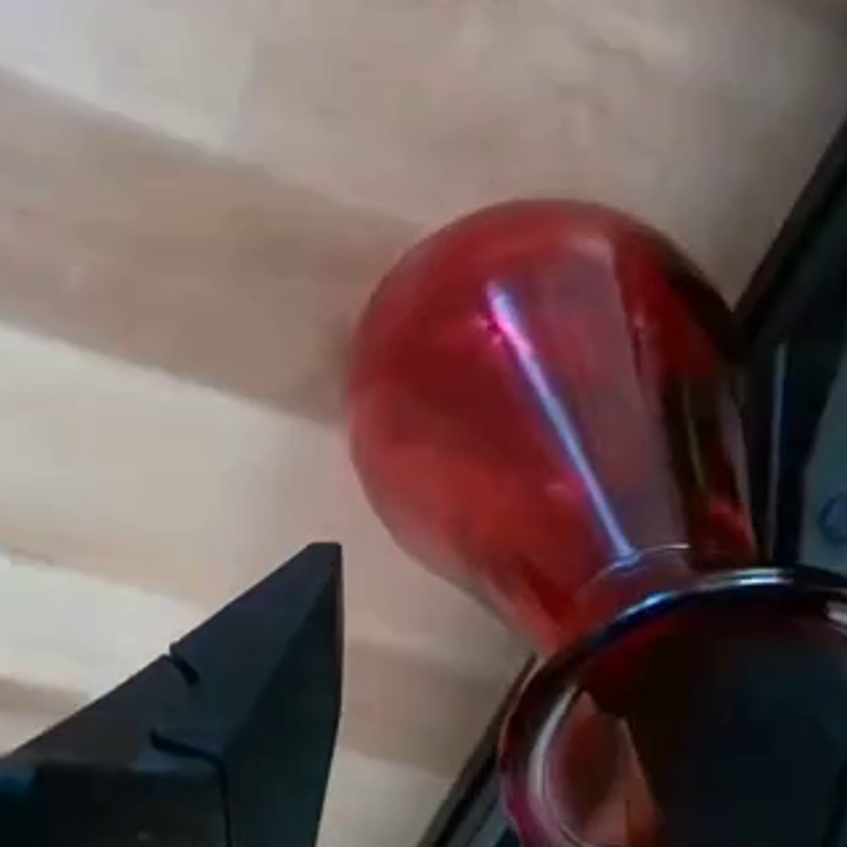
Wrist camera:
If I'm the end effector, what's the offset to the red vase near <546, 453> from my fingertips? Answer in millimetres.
Right by 7 millimeters, up by 14 millimeters and forward by 6 millimeters.

